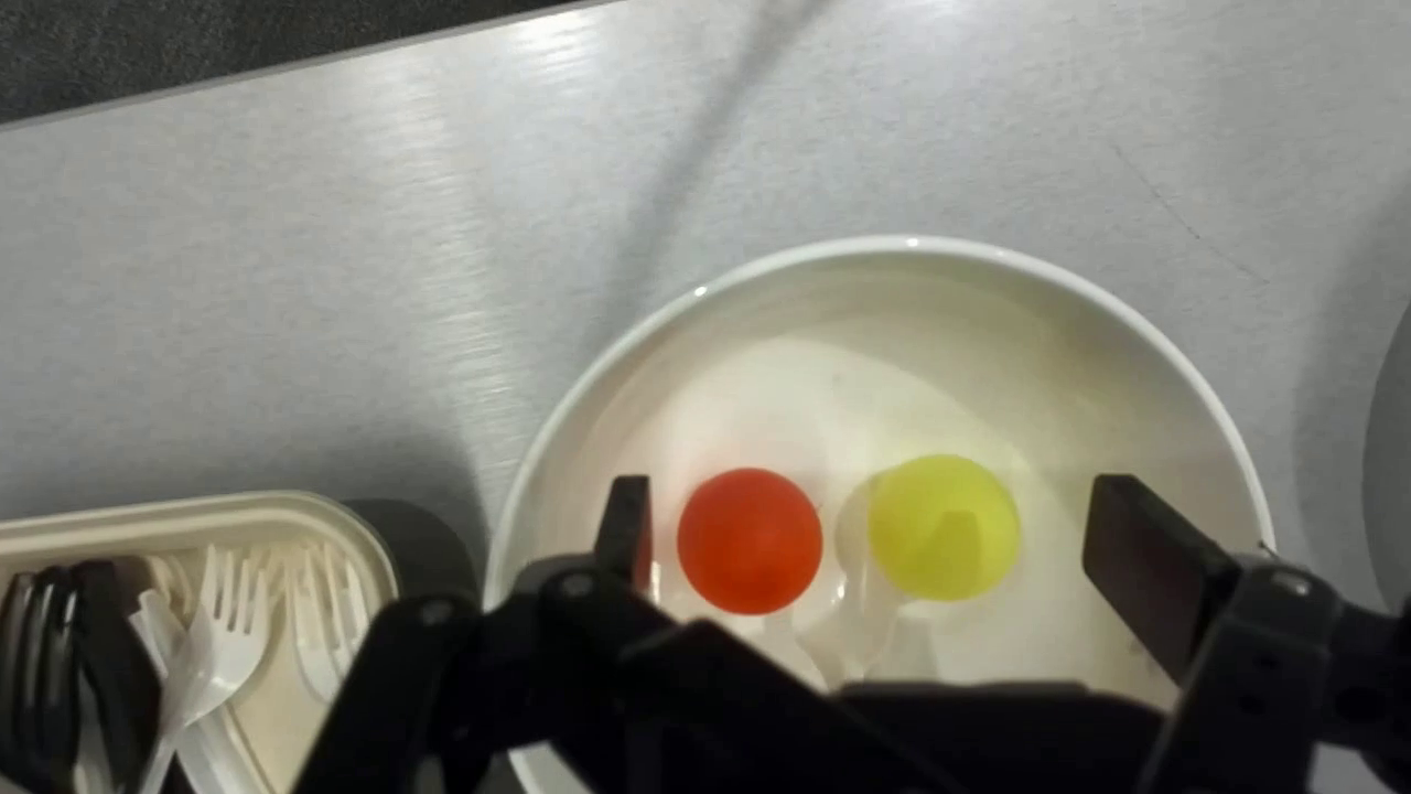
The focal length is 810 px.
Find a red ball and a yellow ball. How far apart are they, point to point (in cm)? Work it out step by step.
Red ball: at (749, 542), depth ≈ 21.2 cm
Yellow ball: at (945, 527), depth ≈ 21.3 cm
Offset in the image plane ≈ 5.2 cm
Depth offset = 21.3 − 21.2 = 0.1 cm
Straight-line distance = √(offset in the image plane² + depth offset²) = √(5.2² + 0.1²) = 5.2 cm
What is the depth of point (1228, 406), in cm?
25.0
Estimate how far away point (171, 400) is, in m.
0.24
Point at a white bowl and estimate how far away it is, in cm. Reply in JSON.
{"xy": [915, 247], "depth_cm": 16.5}
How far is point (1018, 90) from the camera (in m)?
0.23
